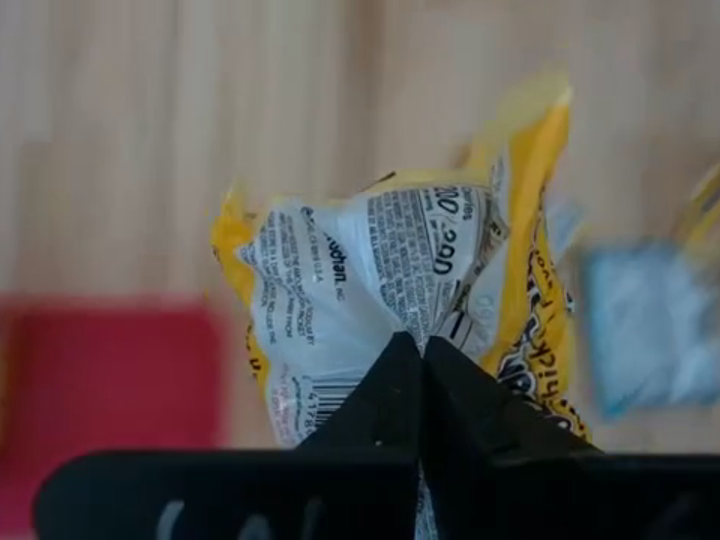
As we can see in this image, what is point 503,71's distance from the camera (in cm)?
38.4

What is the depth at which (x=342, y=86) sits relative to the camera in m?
0.36

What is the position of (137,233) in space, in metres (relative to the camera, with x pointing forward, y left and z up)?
(0.322, 0.145, 0.024)

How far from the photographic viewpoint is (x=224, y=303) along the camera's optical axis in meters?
0.33

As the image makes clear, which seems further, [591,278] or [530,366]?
[591,278]

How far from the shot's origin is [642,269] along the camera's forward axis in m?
0.37

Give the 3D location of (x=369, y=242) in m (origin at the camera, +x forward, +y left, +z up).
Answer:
(0.106, -0.002, 0.006)

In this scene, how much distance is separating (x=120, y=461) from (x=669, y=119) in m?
0.50

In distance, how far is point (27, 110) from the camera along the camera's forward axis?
31.3 centimetres

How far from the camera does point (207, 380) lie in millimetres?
325

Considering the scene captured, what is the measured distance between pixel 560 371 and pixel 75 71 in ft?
1.14

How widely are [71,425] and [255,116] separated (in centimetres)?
23.3

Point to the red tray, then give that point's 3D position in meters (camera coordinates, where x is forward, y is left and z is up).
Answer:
(92, 392), at (0.310, 0.168, -0.077)

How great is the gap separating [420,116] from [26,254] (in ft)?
0.92

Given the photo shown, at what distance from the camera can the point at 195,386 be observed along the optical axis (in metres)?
0.32

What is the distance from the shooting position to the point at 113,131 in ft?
1.06

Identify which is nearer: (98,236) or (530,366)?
(530,366)

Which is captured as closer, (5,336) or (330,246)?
(330,246)
